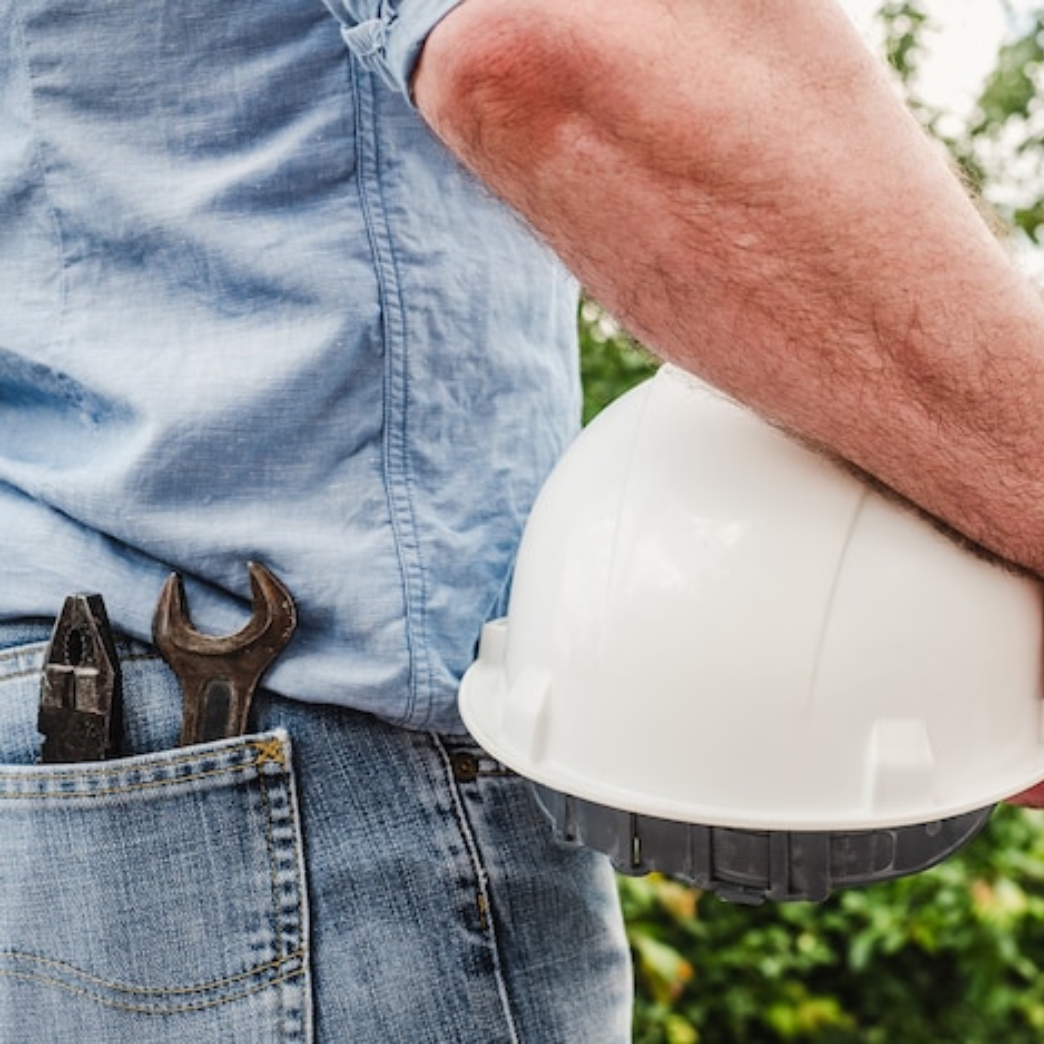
Depth estimate for the open-end wrench, please. -> The distance from the camera to the open-end wrench is 969 millimetres.
Can you measure point x=194, y=419 to the white hard hat located at x=755, y=657? -> Point x=194, y=419 and the white hard hat located at x=755, y=657 are 274 millimetres apart.
Measure the straight-line distance from the open-end wrench located at x=223, y=657 to the pliers located at x=81, y=686. -> Straight-line distance, the open-end wrench located at x=223, y=657 to the pliers located at x=81, y=686: 63 millimetres.
Estimate depth: the white hard hat. -> The range from the camera to the white hard hat is 910 millimetres.
Who's closer to the camera, point x=611, y=174 or point x=194, y=419? -> Of point x=611, y=174 and point x=194, y=419, the camera is closer to point x=611, y=174.
